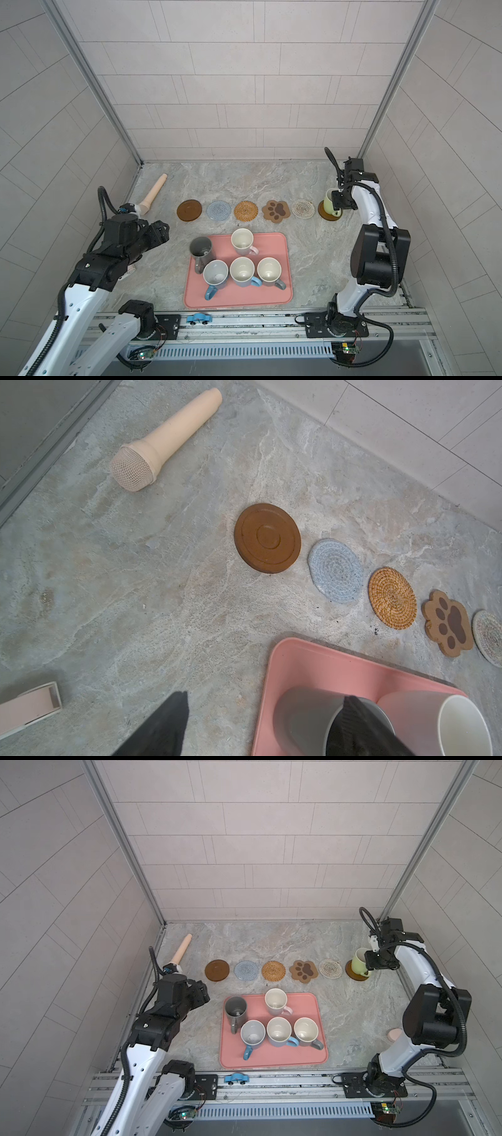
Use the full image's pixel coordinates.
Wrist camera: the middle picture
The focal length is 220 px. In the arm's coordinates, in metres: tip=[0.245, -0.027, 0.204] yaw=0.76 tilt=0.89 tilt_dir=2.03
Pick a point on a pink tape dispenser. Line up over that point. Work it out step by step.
Pink tape dispenser: pixel (10, 710)
Spot straight below the gripper: (211, 676)
Gap right in the image ≈ -0.166 m
Gap up in the image ≈ -0.021 m
Image right, in the arm's axes = (cos(yaw), sin(yaw)) = (cos(0.76), sin(0.76)) = (0.725, 0.689)
Image up, in the arm's axes = (-sin(yaw), cos(yaw)) = (-0.689, 0.725)
Move = gap right × image right + gap up × image up = -0.166 × (0.725, 0.689) + (-0.021) × (-0.689, 0.725) = (-0.106, -0.130) m
Goal = tip + move = (0.245, -0.027) + (-0.106, -0.130) = (0.139, -0.157) m
Length of the move = √((-0.106)² + (-0.130)²) = 0.168 m
Lined up already (within 0.02 m)? 0.168 ≥ 0.02, so no
